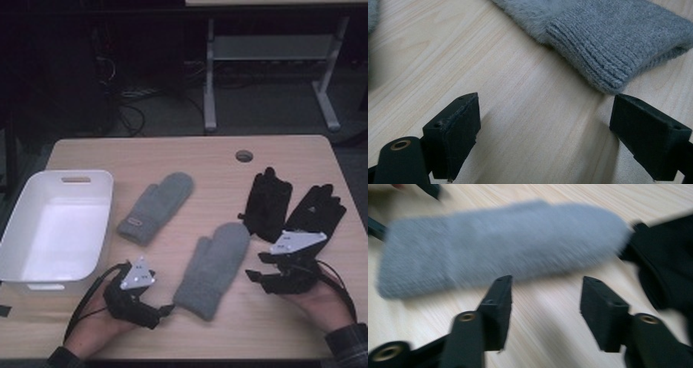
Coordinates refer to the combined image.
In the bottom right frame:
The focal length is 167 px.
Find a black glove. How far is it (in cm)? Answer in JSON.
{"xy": [667, 264], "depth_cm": 14.3}
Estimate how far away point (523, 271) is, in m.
0.148
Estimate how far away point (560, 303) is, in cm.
14.7
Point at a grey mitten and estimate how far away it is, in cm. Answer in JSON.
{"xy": [498, 249], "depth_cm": 14.6}
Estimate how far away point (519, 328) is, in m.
0.137
